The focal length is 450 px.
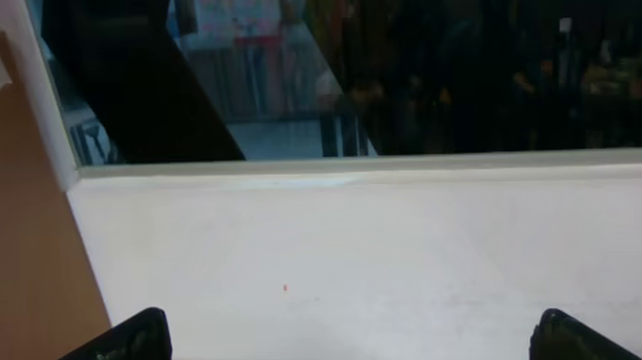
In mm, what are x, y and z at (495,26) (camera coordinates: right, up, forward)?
(230, 203, 569)

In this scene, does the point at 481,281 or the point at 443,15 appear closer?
the point at 443,15

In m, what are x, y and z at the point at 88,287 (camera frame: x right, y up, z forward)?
(-0.397, -0.184, 0.782)

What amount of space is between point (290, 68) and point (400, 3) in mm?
179

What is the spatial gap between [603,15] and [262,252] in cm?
58.6

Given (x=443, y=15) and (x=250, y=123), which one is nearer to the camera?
(x=443, y=15)

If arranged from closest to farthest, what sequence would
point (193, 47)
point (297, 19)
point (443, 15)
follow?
point (443, 15)
point (297, 19)
point (193, 47)

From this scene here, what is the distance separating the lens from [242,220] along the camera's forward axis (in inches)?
27.69

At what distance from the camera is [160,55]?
67.5 centimetres

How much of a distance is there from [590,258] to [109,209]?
0.75 meters

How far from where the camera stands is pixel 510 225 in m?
0.63

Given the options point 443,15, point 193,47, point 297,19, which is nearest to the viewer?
point 443,15

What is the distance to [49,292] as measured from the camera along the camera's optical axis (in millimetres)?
706

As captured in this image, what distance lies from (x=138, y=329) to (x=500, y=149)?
2.024ft

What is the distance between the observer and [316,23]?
61.3 centimetres

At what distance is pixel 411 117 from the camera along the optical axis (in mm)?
635

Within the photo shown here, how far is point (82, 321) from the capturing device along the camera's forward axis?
0.77 meters

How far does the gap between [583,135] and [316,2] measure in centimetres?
41.5

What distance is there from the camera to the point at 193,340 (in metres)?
0.82

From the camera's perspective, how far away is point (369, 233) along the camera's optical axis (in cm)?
67.2

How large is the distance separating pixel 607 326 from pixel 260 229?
0.56 m

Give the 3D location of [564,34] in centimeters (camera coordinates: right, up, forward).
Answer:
(31.8, 19.0, 55.5)
